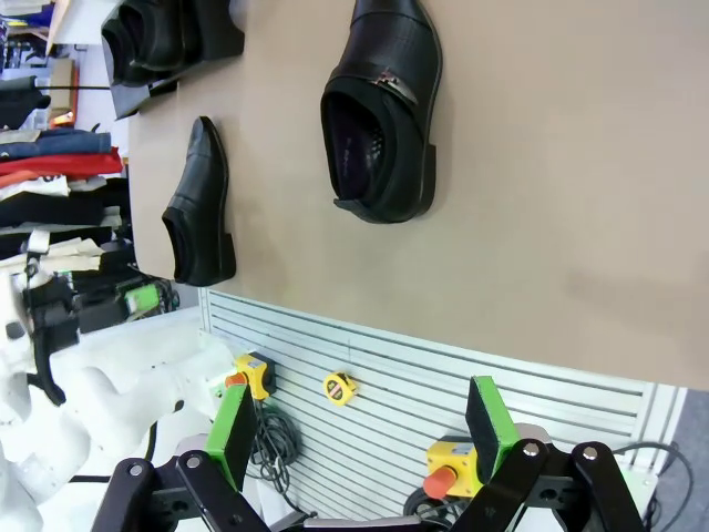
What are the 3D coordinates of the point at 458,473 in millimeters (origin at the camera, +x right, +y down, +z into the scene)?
(149, 289, 517)

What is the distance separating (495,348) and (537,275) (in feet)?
0.28

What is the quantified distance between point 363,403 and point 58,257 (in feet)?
5.13

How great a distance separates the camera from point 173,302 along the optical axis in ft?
10.23

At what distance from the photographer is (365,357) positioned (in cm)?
67.5

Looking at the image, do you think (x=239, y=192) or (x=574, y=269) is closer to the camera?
(x=574, y=269)

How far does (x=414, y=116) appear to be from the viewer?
0.33m

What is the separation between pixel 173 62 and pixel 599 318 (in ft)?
2.08

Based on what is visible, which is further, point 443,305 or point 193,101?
point 193,101

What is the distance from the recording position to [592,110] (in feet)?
0.91

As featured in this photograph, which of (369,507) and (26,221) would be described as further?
(26,221)

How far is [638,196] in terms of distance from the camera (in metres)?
0.27

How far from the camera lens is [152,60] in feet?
1.56

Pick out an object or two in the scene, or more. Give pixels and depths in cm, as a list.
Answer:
- yellow tape measure (338, 385): 70.0 cm
- slatted panel (444, 370): 57.7 cm

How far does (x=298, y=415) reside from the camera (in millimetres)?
834

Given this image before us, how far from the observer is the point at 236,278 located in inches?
25.12

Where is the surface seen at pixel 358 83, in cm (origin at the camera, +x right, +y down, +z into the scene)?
(0.3, -16.0, 31.5)

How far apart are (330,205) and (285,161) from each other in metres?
0.10
